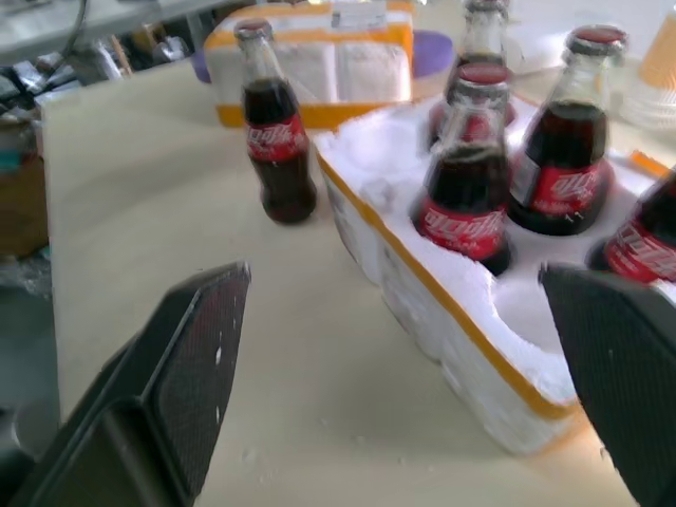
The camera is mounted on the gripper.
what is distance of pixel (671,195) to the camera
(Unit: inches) 7.9
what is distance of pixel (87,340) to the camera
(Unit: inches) 13.5
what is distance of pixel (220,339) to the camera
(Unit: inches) 3.2
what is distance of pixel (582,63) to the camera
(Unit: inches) 8.5
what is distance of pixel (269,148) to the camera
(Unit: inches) 13.4
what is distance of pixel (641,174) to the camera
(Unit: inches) 9.9
